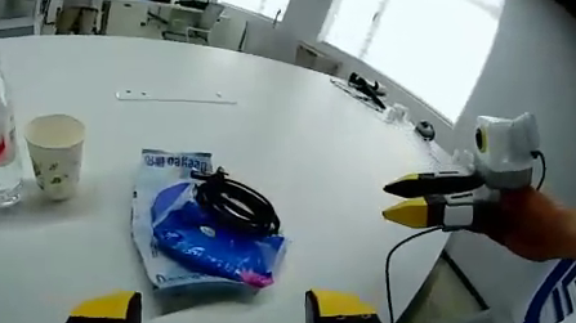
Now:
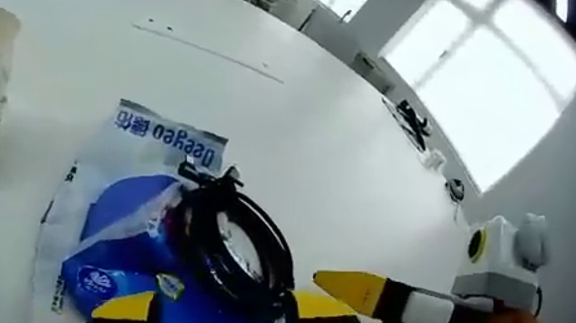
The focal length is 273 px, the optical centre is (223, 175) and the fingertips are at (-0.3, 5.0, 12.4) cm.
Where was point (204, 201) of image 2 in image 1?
[210, 188]
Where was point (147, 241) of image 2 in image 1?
[188, 211]
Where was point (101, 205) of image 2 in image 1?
[157, 204]
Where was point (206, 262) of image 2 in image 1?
[222, 213]
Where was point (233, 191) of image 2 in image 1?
[223, 178]
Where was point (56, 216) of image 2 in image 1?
[137, 215]
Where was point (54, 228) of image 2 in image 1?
[139, 220]
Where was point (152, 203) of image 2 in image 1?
[186, 192]
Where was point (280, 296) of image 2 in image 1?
[270, 225]
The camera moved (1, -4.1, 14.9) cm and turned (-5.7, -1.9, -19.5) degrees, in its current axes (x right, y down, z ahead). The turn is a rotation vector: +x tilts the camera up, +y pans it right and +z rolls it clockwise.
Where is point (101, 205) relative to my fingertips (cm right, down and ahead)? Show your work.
In image 1: (157, 204)
Lens distortion: too large to triangulate
Estimated depth ≈ 16.1 cm
Right of the camera ≈ -7.8 cm
Down from the camera ≈ 1.9 cm
Offset = (right, down, depth) - fingertips = (-7.8, 1.9, 16.1) - (-0.3, 5.0, 12.4) = (-7.5, -3.1, 3.7) cm
Between the fingers? no
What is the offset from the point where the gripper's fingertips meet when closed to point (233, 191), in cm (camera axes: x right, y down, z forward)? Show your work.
In image 1: (223, 178)
Lens distortion: small
Without the rotation = (223, 178) rotated by (5.7, 1.9, 19.5) degrees = (235, 153)
Disparity in y = 153 - 191 = -38 px
Pixels from centre = 153 - 175 = -22 px
Depth = (focal length * move down - pixels from centre * move ahead) / disparity = (273 * (-4.1) - (-22) * 14.9) / (-38) = (-1119.3 - (-327.8)) / (-38) = -791.5 / (-38) = 20.8 cm
Right of the camera = (x - centre x) * depth / focal length = (233 - 223) * 20.8 / 273 = 0.8 cm
Down from the camera = (y - centre y) * depth / focal length = (191 - 175) * 20.8 / 273 = 1.2 cm
Offset = (right, down, depth) - fingertips = (0.8, 1.2, 20.8) - (-0.3, 5.0, 12.4) = (1.1, -3.8, 8.4) cm
Between the fingers? no
